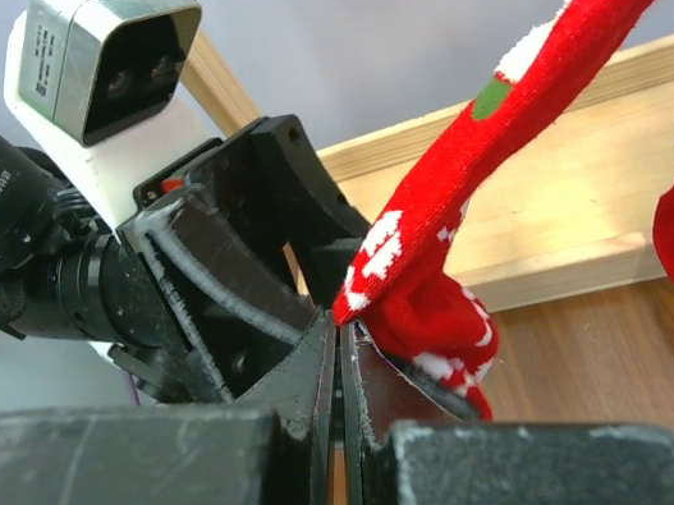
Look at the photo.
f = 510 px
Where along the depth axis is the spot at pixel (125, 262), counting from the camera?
In camera coordinates, the spot at pixel (125, 262) has a depth of 16.2 cm.

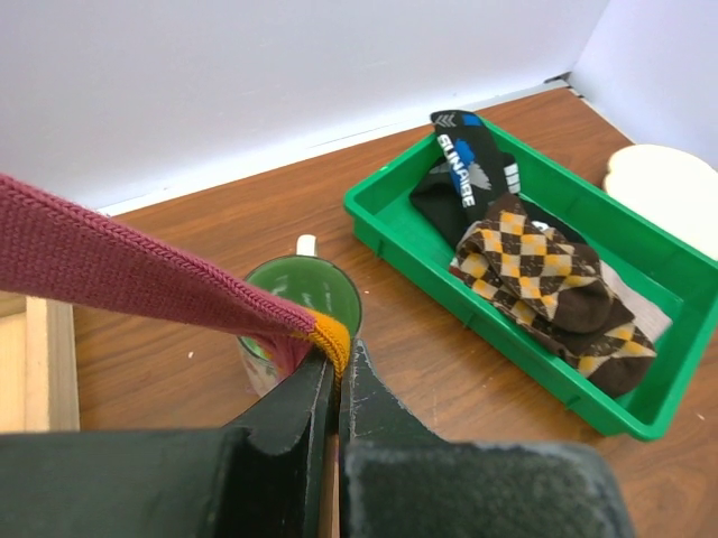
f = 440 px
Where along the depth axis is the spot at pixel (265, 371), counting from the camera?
In camera coordinates, the spot at pixel (265, 371) has a depth of 32.6 cm.

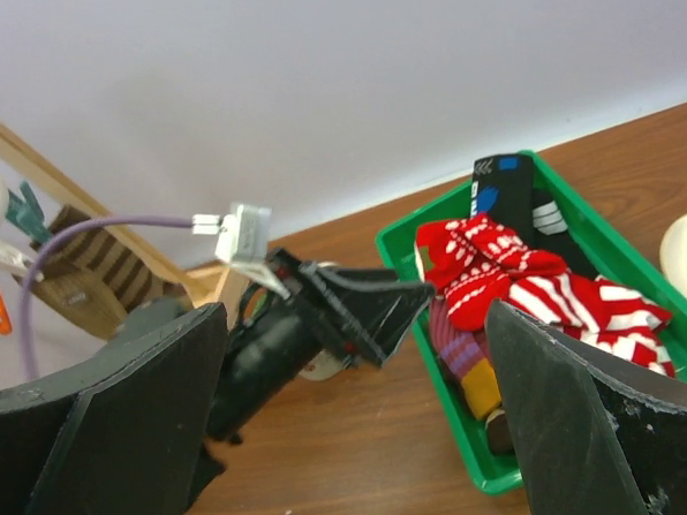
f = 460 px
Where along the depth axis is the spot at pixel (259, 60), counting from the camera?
In camera coordinates, the spot at pixel (259, 60) has a depth of 65.2 cm.

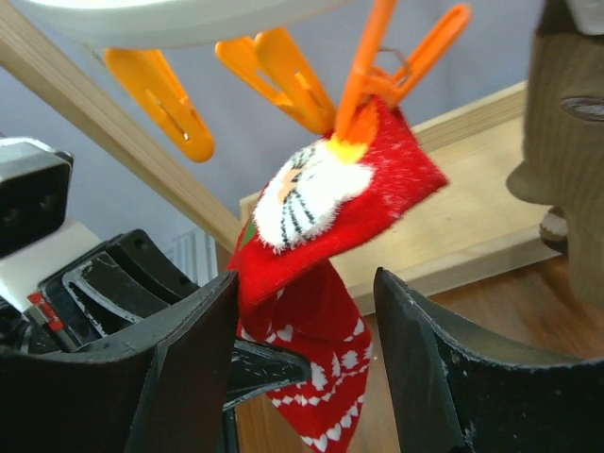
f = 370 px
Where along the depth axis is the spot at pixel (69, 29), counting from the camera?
In camera coordinates, the spot at pixel (69, 29) has a depth of 12.5 cm.

